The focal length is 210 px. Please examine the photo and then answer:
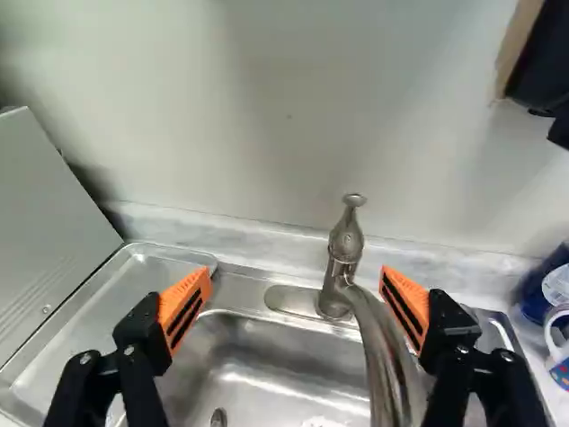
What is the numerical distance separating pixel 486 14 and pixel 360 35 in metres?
0.12

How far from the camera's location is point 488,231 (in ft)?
1.07

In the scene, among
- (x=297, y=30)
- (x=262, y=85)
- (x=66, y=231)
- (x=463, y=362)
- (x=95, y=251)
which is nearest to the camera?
(x=463, y=362)

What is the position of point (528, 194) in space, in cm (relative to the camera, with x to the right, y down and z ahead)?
(34.1, -2.7, 27.7)

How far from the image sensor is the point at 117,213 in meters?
0.50

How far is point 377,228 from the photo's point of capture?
381mm

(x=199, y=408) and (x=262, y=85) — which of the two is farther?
(x=199, y=408)

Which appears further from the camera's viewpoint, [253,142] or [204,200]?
[204,200]

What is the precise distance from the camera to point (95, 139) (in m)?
0.41

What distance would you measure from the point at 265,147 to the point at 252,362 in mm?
449

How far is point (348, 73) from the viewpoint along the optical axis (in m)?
0.26

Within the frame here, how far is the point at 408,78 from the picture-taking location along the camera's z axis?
24.3cm

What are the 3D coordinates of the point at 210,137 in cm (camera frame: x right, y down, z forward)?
(-11.6, -11.9, 35.1)

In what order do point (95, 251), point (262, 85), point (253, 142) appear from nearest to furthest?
point (262, 85)
point (253, 142)
point (95, 251)

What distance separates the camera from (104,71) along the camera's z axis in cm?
32.7

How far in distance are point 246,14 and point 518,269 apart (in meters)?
0.54

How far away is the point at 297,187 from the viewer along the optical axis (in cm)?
36.9

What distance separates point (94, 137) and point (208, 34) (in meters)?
0.30

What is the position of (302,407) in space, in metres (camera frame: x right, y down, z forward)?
(0.037, 0.406, 0.421)

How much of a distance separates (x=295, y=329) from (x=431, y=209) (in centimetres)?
30.5

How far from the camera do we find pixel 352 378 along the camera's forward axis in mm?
396

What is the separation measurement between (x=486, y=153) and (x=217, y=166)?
1.292 ft

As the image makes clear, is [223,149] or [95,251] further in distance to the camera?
[95,251]
